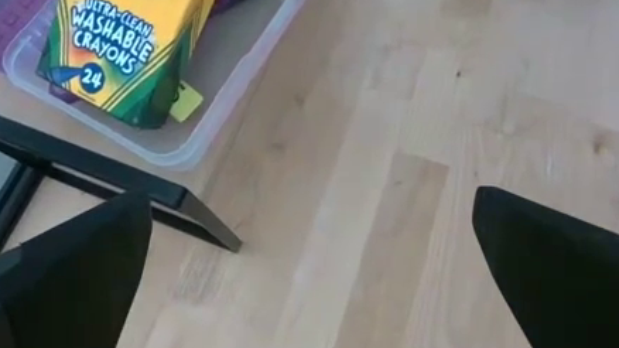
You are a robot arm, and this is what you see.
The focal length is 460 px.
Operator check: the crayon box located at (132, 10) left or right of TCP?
left
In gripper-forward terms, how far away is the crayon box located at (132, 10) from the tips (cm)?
15.6
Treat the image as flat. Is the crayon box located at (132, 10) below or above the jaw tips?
above
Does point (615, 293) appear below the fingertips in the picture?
yes
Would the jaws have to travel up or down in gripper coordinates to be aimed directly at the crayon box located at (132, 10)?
up
